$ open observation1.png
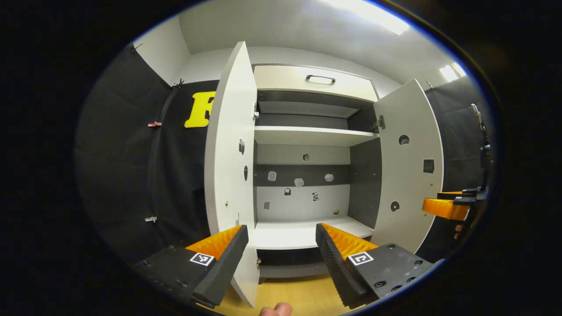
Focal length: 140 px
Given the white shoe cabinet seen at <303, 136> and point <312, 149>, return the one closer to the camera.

The white shoe cabinet seen at <303, 136>.

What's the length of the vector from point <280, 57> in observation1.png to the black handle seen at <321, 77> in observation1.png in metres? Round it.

0.88 m.

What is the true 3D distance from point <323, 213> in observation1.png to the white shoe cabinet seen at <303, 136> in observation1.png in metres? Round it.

0.50 m.

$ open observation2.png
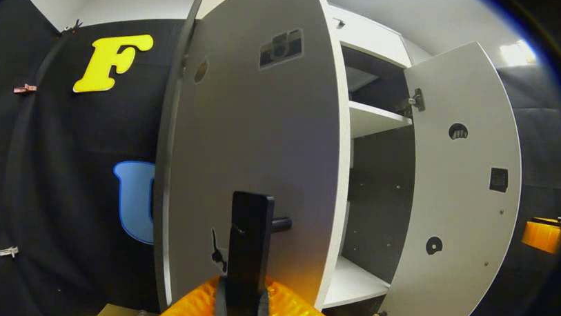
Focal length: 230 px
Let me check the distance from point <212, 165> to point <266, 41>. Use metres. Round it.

0.15 m.

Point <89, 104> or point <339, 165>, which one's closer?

Point <339, 165>.

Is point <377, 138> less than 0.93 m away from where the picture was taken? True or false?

True.

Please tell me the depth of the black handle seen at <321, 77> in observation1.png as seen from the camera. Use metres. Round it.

0.44 m.

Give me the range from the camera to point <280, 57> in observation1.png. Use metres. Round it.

0.95 m.

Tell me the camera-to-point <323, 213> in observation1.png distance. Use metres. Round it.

0.70 m.

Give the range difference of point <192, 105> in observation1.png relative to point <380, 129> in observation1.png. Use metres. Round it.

0.33 m.

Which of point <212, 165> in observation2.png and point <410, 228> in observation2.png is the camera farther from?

Point <410, 228> in observation2.png.

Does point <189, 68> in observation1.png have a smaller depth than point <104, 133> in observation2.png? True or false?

False.

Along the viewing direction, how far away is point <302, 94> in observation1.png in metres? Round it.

0.45 m.

